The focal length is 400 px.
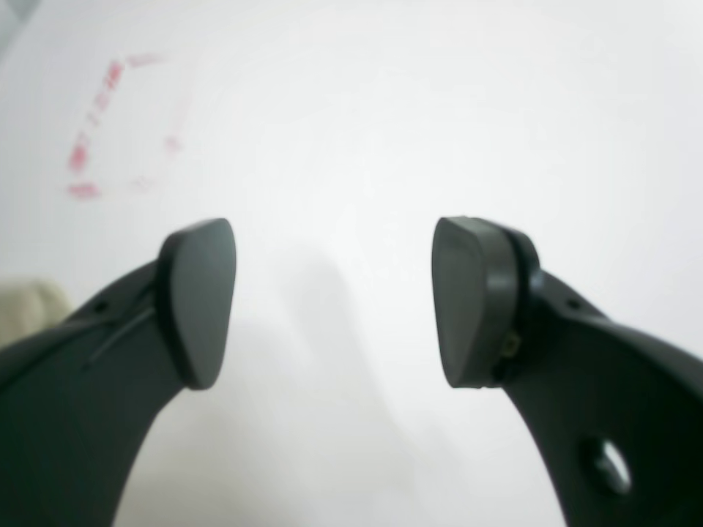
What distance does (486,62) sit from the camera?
0.252 meters

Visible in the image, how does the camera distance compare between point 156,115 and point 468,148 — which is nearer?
point 468,148

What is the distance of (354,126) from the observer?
0.251 metres

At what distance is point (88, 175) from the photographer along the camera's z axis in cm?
28.6

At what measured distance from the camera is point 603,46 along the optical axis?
0.237 meters

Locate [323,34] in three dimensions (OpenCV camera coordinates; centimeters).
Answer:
(-2.2, -17.8, 31.0)

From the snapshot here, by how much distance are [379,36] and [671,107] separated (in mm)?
188

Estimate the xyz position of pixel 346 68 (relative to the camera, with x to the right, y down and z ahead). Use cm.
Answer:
(-0.4, -13.8, 28.2)

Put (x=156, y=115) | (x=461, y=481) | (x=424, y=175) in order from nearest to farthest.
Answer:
(x=461, y=481) < (x=424, y=175) < (x=156, y=115)

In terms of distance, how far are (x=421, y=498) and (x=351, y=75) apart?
0.833 ft

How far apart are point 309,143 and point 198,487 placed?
196 mm

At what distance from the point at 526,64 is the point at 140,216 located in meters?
0.258

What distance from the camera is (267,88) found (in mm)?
289

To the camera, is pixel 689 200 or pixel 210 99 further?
pixel 210 99

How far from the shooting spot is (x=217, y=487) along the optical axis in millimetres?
165

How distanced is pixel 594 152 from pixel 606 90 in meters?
0.046

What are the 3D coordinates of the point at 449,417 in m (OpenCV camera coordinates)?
(0.039, 0.061, 0.158)

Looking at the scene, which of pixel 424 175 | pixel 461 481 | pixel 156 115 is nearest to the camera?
pixel 461 481

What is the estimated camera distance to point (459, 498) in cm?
14.5

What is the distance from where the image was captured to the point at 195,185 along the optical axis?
10.08 inches

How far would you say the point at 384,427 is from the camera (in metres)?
0.162

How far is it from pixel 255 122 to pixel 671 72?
0.245m

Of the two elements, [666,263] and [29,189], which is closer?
[666,263]
